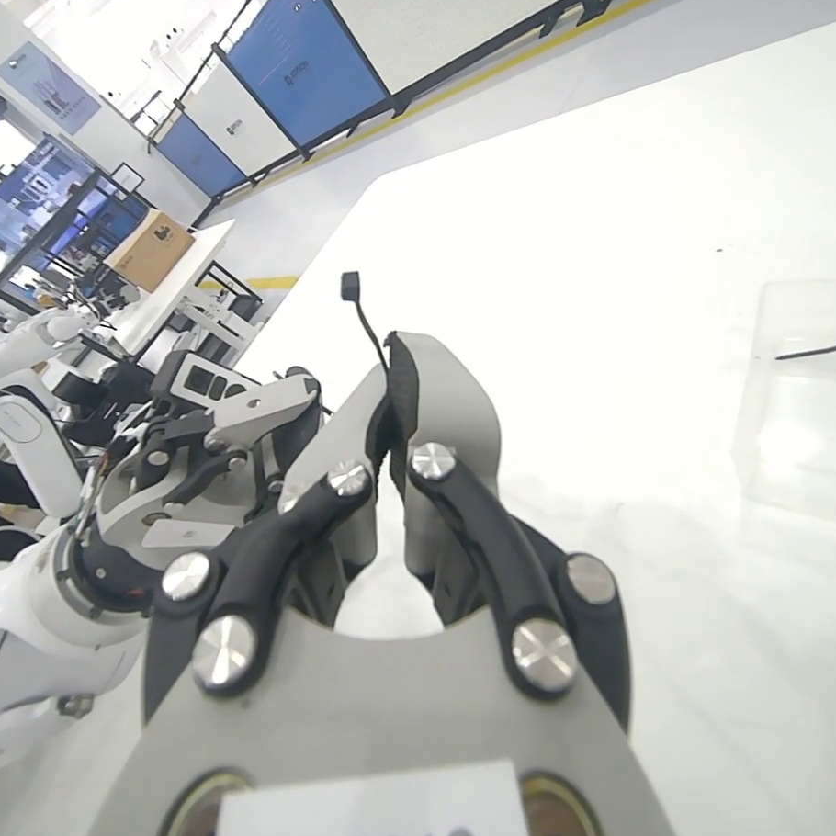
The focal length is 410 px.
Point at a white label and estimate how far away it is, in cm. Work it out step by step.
Location: (456, 820)
Edge pixels: (219, 818), (524, 818)
Apparent size = 524 - 219 = 305 px
True size: about 3.3 cm
Depth = focal length * true size / apparent size = 410 * 3.3 / 305 = 4.4 cm
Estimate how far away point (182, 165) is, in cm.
431.5
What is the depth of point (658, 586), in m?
0.190
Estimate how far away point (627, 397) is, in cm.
25.0
